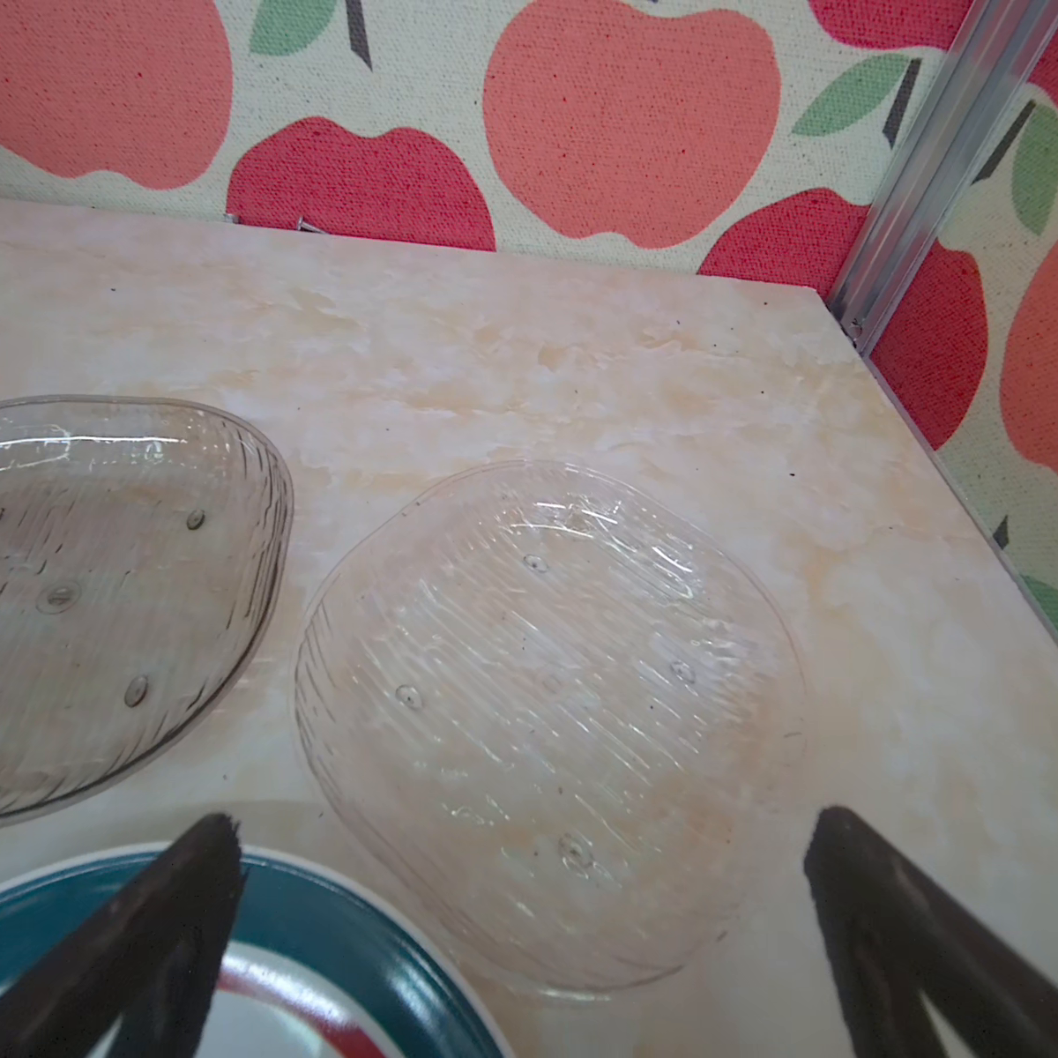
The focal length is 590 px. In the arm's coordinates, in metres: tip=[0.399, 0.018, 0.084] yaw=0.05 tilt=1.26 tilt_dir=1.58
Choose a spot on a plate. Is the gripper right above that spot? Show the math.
Plate: at (334, 982)
Going straight down, the gripper lands at: (481, 958)
Error right in the image ≈ -0.033 m
Error up in the image ≈ -0.006 m
Image right, in the arm's axes = (cos(yaw), sin(yaw)) = (cos(0.05), sin(0.05)) = (0.999, 0.050)
Image up, in the arm's axes = (-sin(yaw), cos(yaw)) = (-0.050, 0.999)
Move = error right × image right + error up × image up = -0.033 × (0.999, 0.050) + (-0.006) × (-0.050, 0.999) = (-0.033, -0.008) m
Goal = tip + move = (0.399, 0.018) + (-0.033, -0.008) = (0.366, 0.010) m
Distance to move = √((-0.033)² + (-0.008)²) = 0.034 m
Lined up (within 0.02 m)? 0.034 ≥ 0.02, so no
